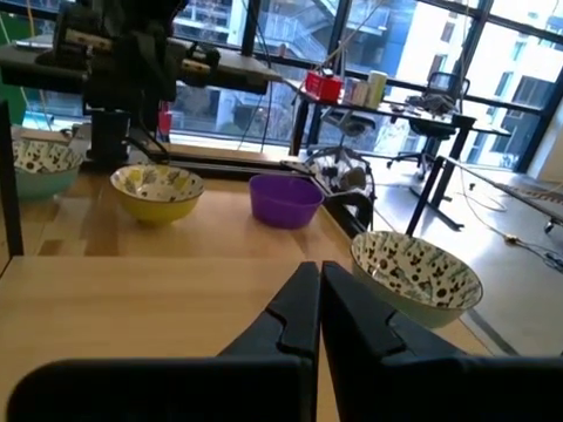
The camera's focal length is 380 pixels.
Q: Given 21 feet, is the spot at (x=401, y=87) nearer the camera than that?
A: yes
Q: how much deeper in the frame is the spot at (x=418, y=96) than the spot at (x=297, y=95)
Reply in plain English.
A: Relative to the camera, the spot at (x=418, y=96) is deeper than the spot at (x=297, y=95) by 2.3 feet.
Q: Report the depth value at the spot at (x=500, y=211). Reply in plain English.
A: The spot at (x=500, y=211) has a depth from the camera of 10.9 feet.
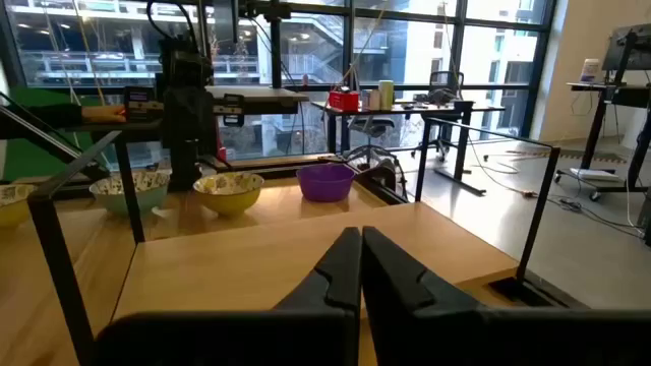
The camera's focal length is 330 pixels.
Q: Given 4.6 feet, is the spot at (x=308, y=163) nearer the camera than that?
A: yes
Q: Report the depth value at the spot at (x=421, y=19). Reply in plain English.
A: The spot at (x=421, y=19) has a depth from the camera of 11.5 feet.
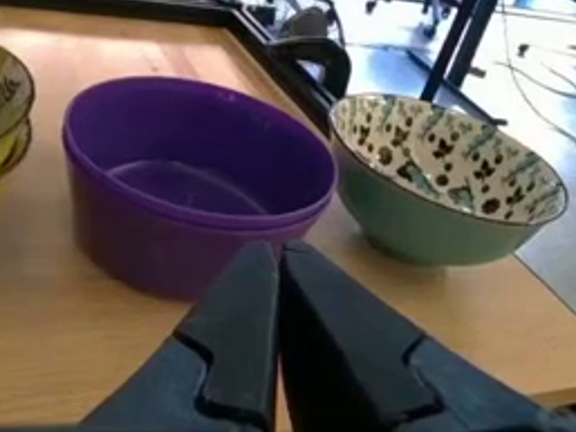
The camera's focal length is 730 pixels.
Q: Given 1.5 feet, is the spot at (x=137, y=124) nearer the camera than that?
A: yes
Q: Report the depth value at the spot at (x=453, y=307). Reply in plain English.
A: The spot at (x=453, y=307) has a depth from the camera of 1.1 feet.
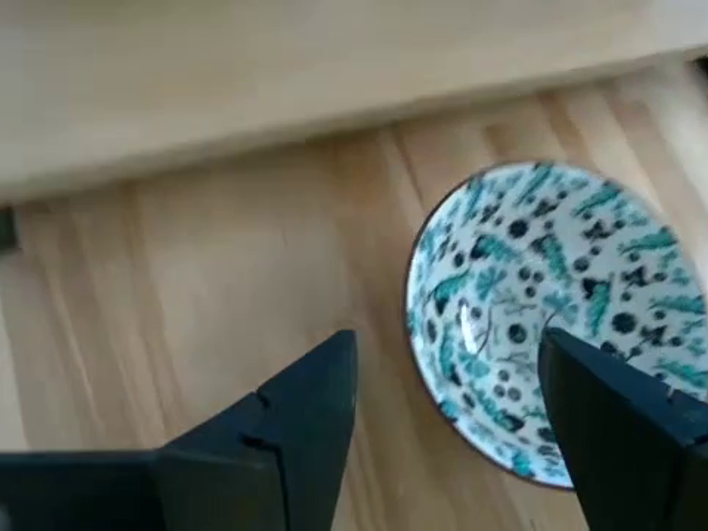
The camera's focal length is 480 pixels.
Q: Given 0.3 feet, is the spot at (x=68, y=64) nearer the camera than that?
A: no
Q: Report the depth value at the spot at (x=99, y=337). Reply in plain English.
A: The spot at (x=99, y=337) has a depth from the camera of 0.6 feet.
